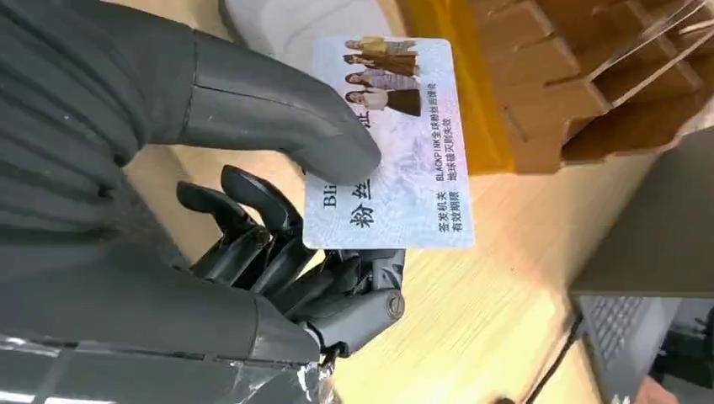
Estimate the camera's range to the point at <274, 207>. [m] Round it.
0.16 meters.
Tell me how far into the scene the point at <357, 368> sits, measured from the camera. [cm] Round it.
28 centimeters.
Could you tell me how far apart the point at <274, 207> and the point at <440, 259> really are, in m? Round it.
0.20 meters.
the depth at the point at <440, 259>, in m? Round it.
0.33 meters.
